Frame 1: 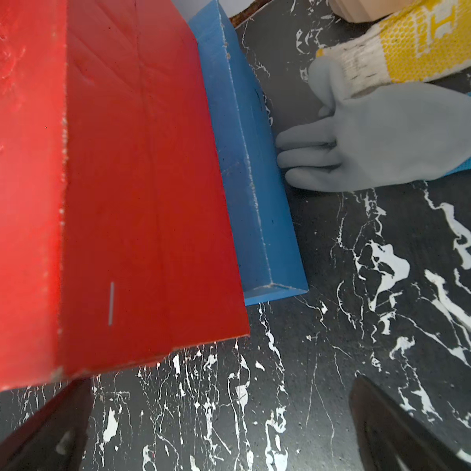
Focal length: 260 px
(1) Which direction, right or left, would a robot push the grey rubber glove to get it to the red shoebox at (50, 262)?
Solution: left
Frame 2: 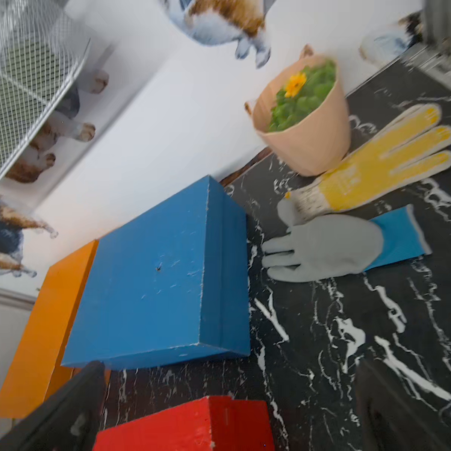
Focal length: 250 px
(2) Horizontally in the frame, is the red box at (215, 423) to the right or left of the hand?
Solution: left
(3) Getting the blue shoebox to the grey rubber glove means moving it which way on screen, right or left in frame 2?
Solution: right
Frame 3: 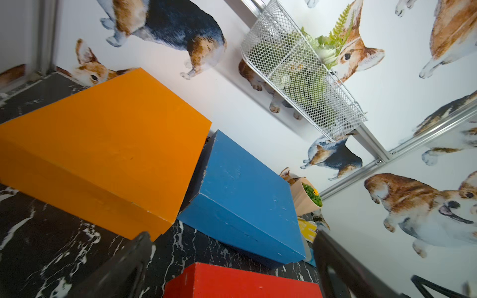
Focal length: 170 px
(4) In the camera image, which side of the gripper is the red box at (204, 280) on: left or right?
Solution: left
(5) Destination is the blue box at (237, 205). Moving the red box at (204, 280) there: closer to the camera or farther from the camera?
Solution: farther
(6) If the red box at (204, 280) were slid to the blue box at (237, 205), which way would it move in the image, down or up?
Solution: up
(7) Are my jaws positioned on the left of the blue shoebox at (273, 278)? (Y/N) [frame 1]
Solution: Y
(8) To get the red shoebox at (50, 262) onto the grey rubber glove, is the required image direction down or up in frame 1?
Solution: up
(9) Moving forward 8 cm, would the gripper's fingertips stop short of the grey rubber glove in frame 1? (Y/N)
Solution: Y
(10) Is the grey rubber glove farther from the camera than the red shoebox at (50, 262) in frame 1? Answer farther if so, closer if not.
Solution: farther
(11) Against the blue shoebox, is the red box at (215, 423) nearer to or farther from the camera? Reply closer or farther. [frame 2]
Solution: closer
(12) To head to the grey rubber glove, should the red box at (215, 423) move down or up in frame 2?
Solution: up
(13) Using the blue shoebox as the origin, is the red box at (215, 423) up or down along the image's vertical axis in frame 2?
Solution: down
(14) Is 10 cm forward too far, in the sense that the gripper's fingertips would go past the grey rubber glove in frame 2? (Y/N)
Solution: N
